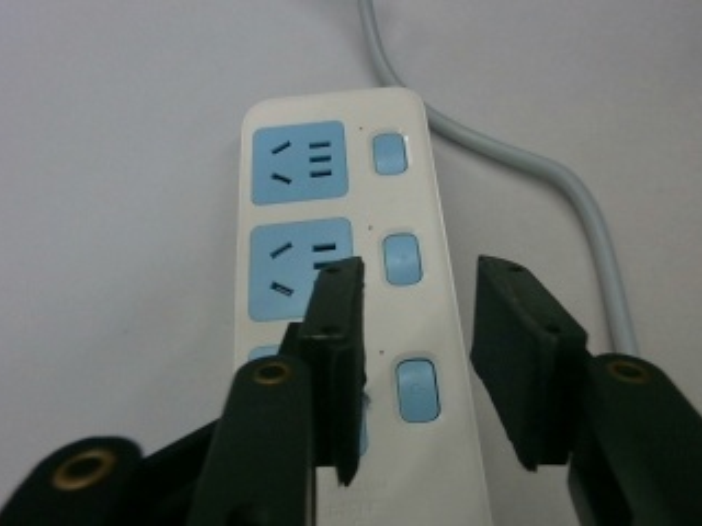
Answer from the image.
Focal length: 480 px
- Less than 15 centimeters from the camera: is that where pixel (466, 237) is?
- No.
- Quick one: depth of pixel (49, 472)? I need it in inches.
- Approximately 2.3 inches.
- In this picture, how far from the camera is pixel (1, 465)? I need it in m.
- Approximately 0.174 meters.
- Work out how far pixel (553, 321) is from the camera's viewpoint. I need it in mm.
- Approximately 75 millimeters.
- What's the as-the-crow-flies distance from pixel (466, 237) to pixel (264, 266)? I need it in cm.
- Approximately 8.1 centimeters.
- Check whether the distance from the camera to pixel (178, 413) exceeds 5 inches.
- Yes.
